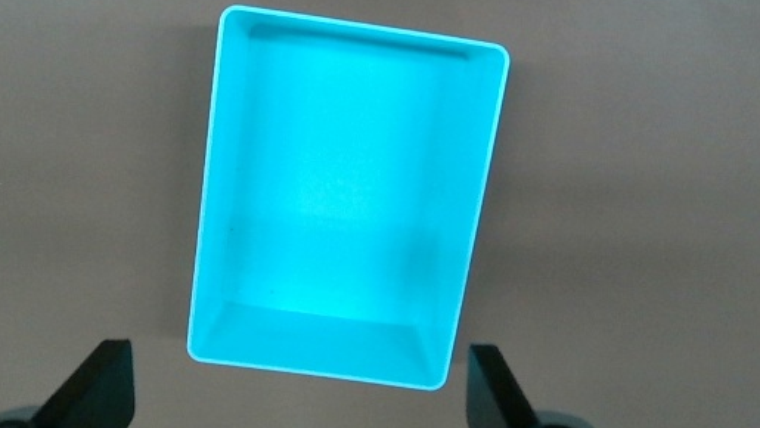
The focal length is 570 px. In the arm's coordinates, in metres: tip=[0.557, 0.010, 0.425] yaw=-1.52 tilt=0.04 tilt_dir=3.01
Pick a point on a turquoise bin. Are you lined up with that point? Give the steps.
Turquoise bin: pixel (354, 130)
Spot straight below the gripper: (331, 141)
Error right in the picture ≈ 0.024 m
Error up in the picture ≈ 0.011 m
Picture right, in the arm's axes = (cos(yaw), sin(yaw)) = (cos(-1.52), sin(-1.52)) = (0.051, -0.999)
Picture up, in the arm's axes = (-sin(yaw), cos(yaw)) = (0.999, 0.051)
Move = error right × picture right + error up × picture up = 0.024 × (0.051, -0.999) + 0.011 × (0.999, 0.051) = (0.012, -0.023) m
Target = tip + move = (0.557, 0.010) + (0.012, -0.023) = (0.569, -0.013) m
Distance to move = √(0.012² + (-0.023)²) = 0.026 m
Lined up (within 0.02 m)? 0.026 ≥ 0.02, so no
